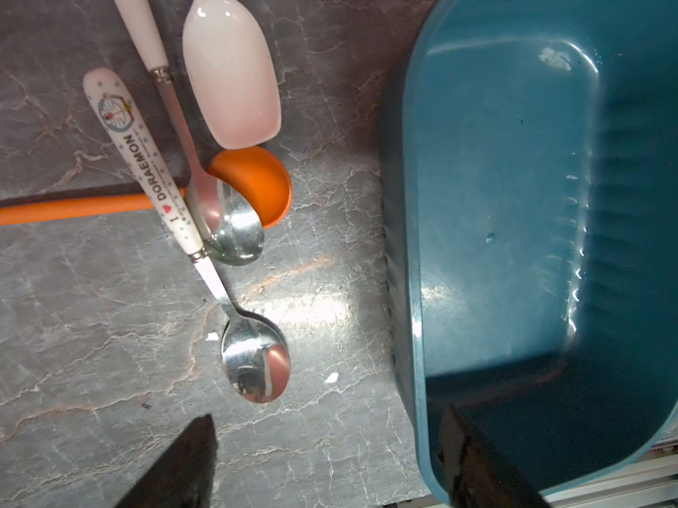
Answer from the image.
Q: Does the distance from the fingertips to the orange spoon at <253, 184>, in a straight line, come to more than 0.25 metres? Yes or no?
A: no
Q: Measured from the camera's view, what's the offset of the storage box at <504, 201> from the Doraemon-handled spoon at <253, 357> in left/right, up/down and forward/back? Give it in metres. Roughly is fine.
A: right: 0.15 metres, up: 0.08 metres and forward: 0.02 metres
Q: From the camera's view, to reach the pink spoon at <233, 90>, which way must the storage box at <504, 201> travel horizontally?
A: left
Q: Advancing 0.04 metres: do the gripper fingertips stop short of the pink spoon at <233, 90>? Yes or no?
A: yes
Q: Down or up: in the picture, where is the pink spoon at <233, 90> compared with the Doraemon-handled spoon at <253, 357>?
A: up
